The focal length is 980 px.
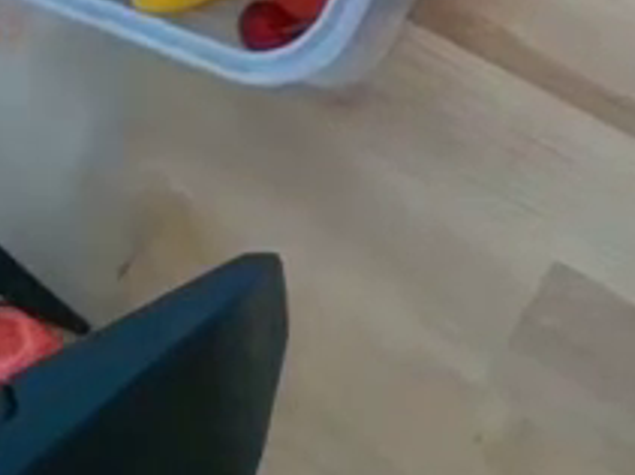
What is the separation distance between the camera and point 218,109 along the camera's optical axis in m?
0.346

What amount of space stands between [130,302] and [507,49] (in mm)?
148

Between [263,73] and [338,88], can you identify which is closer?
[263,73]

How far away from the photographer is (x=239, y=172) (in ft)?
1.110

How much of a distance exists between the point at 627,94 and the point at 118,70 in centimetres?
18.0

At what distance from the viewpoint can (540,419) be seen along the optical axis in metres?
0.284

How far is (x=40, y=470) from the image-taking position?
0.069 meters

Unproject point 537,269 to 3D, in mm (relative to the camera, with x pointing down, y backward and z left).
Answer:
(10, -292, -66)

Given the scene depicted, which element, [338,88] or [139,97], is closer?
[338,88]

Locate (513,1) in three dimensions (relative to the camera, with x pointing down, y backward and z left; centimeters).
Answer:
(-7.7, -31.1, -6.3)

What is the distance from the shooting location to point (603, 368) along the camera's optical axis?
0.914ft

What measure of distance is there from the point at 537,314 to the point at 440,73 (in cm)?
8.5

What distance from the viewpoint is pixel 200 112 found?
0.348 meters

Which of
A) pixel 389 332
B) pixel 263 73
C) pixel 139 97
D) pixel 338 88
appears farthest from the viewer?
pixel 139 97

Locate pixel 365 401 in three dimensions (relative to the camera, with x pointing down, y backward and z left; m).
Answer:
(0.049, -0.306, -0.016)

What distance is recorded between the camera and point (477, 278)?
0.981ft

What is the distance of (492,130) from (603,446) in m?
0.101

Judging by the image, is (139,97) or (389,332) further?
(139,97)

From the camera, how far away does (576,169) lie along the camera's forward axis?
29.2 cm

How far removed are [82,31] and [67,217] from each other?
68 millimetres

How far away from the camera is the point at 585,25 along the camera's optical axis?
299mm

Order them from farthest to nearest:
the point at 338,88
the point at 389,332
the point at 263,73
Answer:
the point at 338,88 > the point at 389,332 > the point at 263,73

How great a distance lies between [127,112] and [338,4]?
0.406 ft
